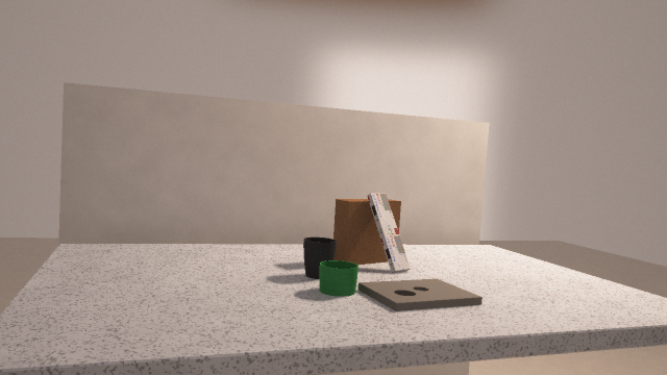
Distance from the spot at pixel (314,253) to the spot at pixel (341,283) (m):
0.110 m
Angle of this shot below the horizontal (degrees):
4 deg
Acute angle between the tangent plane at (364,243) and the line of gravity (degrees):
0 deg
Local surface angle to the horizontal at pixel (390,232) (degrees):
59 deg
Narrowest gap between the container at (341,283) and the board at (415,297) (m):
0.009 m
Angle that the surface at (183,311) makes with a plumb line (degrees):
90 deg
